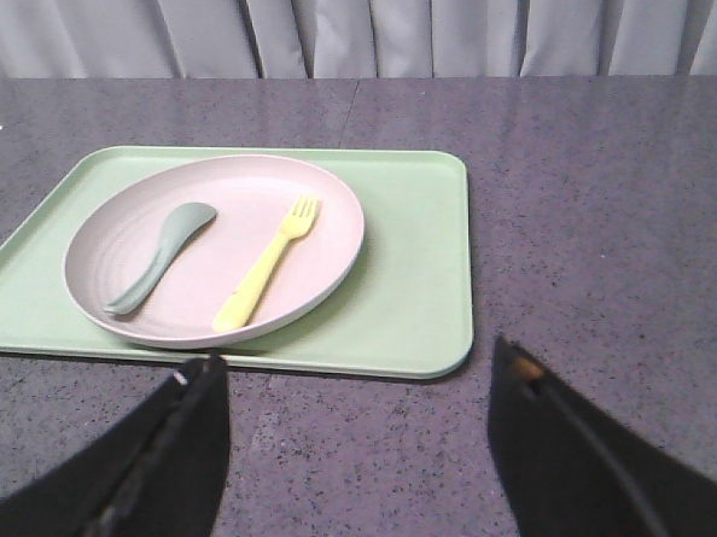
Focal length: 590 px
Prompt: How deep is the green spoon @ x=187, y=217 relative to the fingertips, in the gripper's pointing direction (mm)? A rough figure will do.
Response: 362 millimetres

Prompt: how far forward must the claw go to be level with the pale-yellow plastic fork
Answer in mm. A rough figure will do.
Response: 361 millimetres

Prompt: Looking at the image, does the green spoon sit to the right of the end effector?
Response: no

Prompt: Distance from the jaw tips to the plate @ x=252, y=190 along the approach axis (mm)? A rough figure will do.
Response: 411 millimetres

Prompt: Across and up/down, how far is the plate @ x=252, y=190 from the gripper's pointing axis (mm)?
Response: 87 millimetres to the left; 79 millimetres down

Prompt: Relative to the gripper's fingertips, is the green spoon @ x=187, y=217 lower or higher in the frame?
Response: higher

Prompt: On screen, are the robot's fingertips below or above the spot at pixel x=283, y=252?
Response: below

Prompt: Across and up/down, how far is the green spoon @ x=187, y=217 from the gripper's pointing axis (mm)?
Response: 134 millimetres to the left; 88 millimetres down

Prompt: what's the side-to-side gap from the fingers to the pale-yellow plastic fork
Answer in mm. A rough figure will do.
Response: 46 millimetres to the left

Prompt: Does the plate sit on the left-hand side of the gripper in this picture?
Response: yes

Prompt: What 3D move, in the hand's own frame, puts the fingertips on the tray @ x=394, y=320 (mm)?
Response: 29 millimetres to the right; 127 millimetres down; 261 millimetres forward

